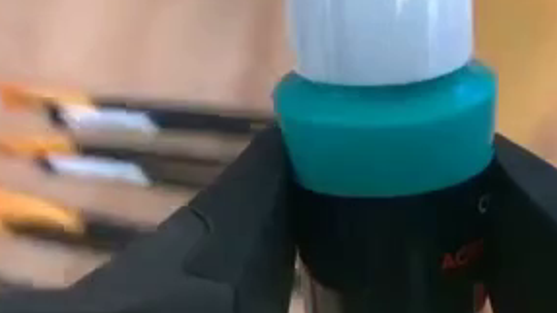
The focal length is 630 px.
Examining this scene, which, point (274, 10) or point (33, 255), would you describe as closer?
point (33, 255)

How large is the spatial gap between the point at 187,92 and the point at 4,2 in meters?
0.11

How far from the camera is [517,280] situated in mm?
85

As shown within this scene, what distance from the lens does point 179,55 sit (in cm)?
29.2

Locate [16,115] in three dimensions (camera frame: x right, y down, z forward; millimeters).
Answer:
(-115, -19, 289)

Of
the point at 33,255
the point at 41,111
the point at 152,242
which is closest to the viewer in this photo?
the point at 152,242

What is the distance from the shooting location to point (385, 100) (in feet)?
0.27

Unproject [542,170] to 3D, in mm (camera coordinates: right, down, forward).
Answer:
(37, 2, 86)

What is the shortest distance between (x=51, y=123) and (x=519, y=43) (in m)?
0.21

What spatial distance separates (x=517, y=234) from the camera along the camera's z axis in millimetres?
83

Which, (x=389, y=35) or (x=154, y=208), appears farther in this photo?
(x=154, y=208)

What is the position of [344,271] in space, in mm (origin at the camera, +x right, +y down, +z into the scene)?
(9, 16, 89)

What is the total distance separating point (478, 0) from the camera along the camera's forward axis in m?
0.15

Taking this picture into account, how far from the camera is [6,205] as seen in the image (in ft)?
0.89

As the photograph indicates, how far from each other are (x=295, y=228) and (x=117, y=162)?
19.3 cm

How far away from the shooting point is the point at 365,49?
0.263ft

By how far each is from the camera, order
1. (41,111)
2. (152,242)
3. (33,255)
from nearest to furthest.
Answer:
1. (152,242)
2. (33,255)
3. (41,111)

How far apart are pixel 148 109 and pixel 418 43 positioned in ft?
0.70

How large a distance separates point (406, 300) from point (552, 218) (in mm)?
24

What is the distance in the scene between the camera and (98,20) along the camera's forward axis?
0.30m

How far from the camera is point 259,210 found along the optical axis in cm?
7.6

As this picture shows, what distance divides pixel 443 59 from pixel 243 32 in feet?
0.72

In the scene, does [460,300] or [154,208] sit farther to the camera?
[154,208]
